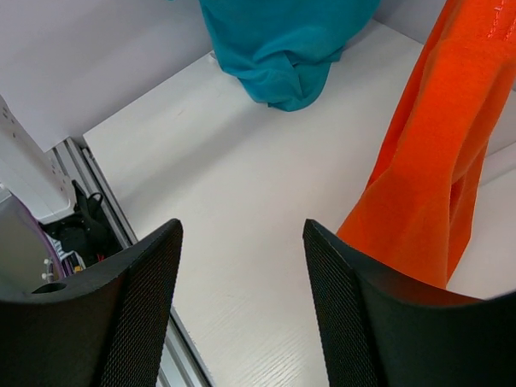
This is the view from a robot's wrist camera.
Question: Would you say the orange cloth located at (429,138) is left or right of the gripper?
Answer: right

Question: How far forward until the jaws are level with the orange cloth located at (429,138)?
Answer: 2.1 inches

